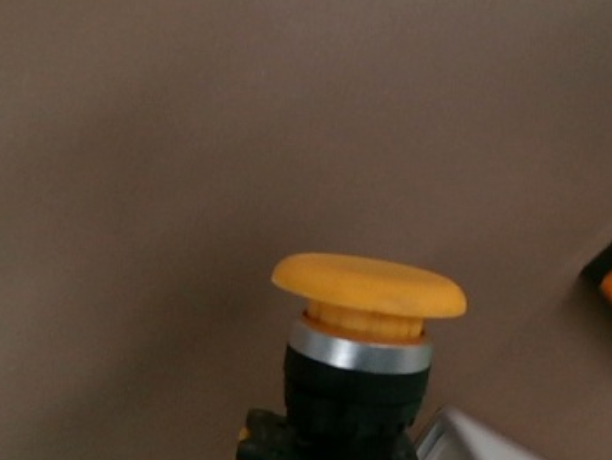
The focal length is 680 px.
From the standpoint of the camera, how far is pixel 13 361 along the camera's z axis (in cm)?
46.4

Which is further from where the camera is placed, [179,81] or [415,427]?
[415,427]

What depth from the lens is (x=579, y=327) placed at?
1.560 feet

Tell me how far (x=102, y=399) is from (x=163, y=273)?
10.1 centimetres

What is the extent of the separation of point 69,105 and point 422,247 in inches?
9.54

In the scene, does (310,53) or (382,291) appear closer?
(382,291)

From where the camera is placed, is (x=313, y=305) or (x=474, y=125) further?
(x=474, y=125)

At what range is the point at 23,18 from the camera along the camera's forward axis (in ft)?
1.40

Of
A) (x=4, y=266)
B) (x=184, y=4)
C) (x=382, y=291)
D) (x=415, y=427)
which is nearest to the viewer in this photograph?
(x=382, y=291)

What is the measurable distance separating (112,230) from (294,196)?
11.9 cm

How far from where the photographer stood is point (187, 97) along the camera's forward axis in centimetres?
43.7

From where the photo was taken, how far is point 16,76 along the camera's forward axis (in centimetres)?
43.2

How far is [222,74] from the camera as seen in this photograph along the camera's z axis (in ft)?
1.43

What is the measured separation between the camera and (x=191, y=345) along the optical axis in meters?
0.47

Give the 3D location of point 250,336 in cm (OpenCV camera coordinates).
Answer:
(-3.7, 7.4, 46.8)

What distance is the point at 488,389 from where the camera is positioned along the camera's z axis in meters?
0.48

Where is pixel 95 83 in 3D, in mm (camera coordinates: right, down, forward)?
(-128, -89, 434)

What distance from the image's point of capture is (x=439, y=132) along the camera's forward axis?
0.45 m

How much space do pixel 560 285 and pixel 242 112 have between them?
251 mm

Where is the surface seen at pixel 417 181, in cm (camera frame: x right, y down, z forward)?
(7.5, -3.2, 45.1)

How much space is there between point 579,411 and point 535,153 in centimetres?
20.2

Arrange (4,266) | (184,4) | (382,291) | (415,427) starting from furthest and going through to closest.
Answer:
(415,427) → (4,266) → (184,4) → (382,291)

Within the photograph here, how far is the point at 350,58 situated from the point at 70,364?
27.6 centimetres
